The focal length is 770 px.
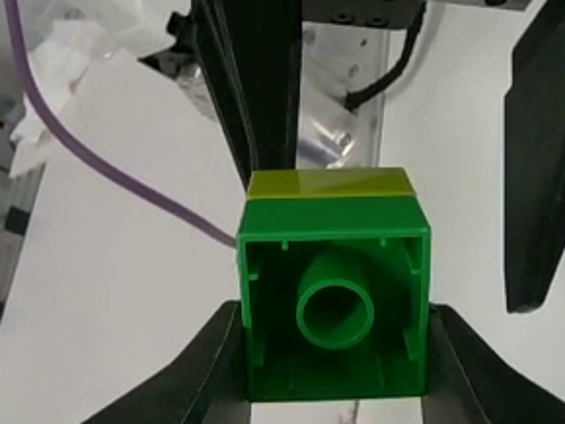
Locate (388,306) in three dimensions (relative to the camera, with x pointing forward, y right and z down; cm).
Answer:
(13.5, 1.9, 1.7)

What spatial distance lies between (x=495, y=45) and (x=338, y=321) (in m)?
0.408

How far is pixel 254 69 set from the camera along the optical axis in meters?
0.159

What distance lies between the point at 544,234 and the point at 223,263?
44.2 cm

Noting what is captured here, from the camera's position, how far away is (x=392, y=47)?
56.5 centimetres

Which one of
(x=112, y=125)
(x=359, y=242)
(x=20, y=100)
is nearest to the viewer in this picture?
(x=359, y=242)

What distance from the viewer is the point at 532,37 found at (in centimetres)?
19.4

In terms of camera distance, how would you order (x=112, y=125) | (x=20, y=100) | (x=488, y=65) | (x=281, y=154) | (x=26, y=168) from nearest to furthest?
(x=281, y=154)
(x=488, y=65)
(x=112, y=125)
(x=26, y=168)
(x=20, y=100)

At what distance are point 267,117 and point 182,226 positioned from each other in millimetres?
513

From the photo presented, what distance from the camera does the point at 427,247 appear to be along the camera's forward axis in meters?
0.124

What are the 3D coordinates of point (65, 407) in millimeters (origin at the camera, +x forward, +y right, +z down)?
(693, -190, 172)

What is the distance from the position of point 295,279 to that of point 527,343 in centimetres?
29.8

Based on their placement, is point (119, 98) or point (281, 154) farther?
point (119, 98)

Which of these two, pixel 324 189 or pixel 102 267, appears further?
pixel 102 267

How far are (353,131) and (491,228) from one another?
145mm

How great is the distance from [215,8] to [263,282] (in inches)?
2.46

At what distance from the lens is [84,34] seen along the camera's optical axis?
966 millimetres

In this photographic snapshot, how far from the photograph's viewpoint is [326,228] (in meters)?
0.126

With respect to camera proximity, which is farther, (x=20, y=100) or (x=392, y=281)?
(x=20, y=100)

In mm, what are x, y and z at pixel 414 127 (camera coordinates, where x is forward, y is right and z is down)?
(522, 91, -58)

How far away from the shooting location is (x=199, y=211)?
660 mm

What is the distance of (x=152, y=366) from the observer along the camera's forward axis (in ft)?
2.044

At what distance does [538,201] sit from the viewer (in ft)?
0.592
